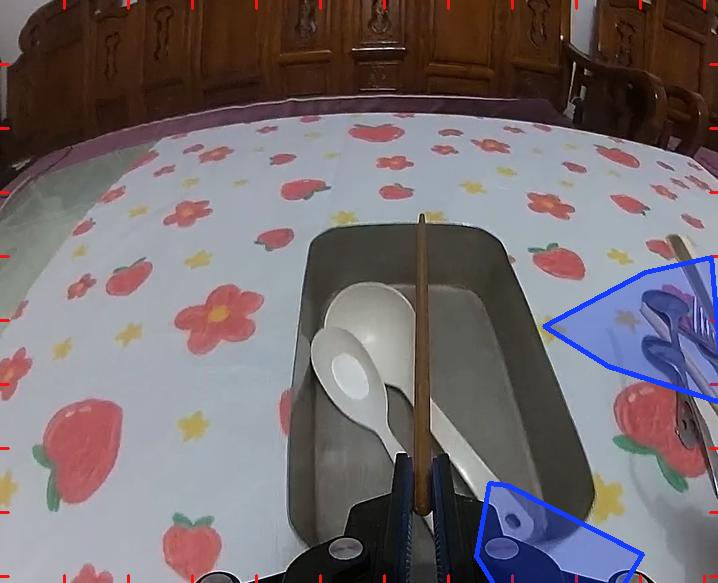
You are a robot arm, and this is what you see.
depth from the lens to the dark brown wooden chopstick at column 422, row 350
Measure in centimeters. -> 16.1
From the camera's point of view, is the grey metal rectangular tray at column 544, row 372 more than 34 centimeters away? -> no
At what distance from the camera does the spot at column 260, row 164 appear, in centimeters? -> 50.9
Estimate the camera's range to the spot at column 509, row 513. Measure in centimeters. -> 16.5
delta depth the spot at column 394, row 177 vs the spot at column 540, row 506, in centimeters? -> 27.8
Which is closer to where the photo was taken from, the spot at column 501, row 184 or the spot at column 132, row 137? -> spot at column 501, row 184
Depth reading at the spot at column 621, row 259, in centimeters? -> 33.9
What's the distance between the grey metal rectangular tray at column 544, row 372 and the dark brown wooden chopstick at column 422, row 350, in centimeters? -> 7.5
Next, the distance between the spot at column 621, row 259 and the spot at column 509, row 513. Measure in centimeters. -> 28.4
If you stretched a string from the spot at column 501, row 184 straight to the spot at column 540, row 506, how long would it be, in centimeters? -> 36.3
